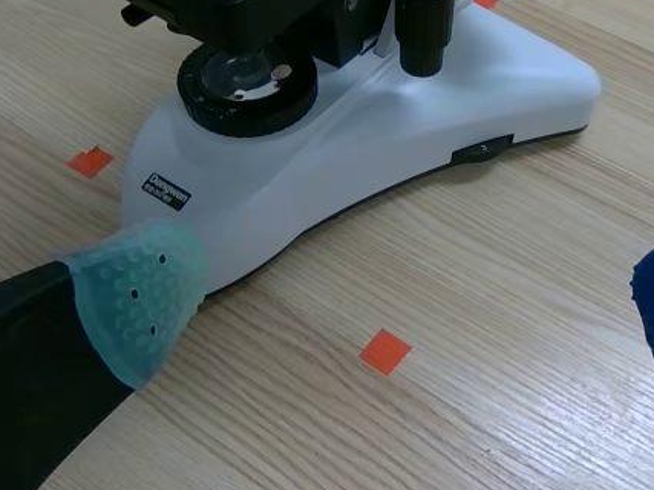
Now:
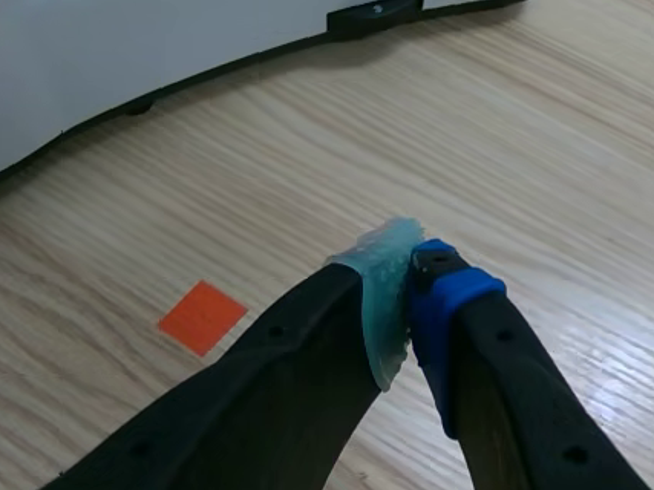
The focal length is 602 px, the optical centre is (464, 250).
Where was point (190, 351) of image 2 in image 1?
[379, 372]
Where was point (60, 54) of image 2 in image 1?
[308, 193]
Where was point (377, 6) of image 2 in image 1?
[483, 146]
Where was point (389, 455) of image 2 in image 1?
[503, 438]
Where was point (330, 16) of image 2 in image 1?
[453, 153]
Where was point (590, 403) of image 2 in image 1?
[628, 410]
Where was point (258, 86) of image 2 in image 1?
[404, 198]
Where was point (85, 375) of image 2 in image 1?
[321, 385]
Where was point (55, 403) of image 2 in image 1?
[306, 401]
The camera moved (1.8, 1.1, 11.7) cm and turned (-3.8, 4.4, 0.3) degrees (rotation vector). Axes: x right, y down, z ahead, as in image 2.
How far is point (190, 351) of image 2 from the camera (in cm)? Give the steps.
In image 1: (379, 372)
Lens distortion: small
With the camera's turn undone = (379, 372) rotated by (3.8, -4.4, -0.3) degrees = (333, 333)
Parallax in x = 333 − 190 = 143 px
Pixels from centre = 333 − 464 = -131 px
Depth = (focal length × move right − pixels from centre × move ahead) / parallax = (602 × 1.8 − (-131) × 11.7) / 143 = (1083.6 − (-1532.7)) / 143 = 2616.3 / 143 = 18.3 cm
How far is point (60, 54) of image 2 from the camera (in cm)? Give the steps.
In image 1: (308, 193)
Lens distortion: too large to triangulate
Depth ≈ 17.6 cm
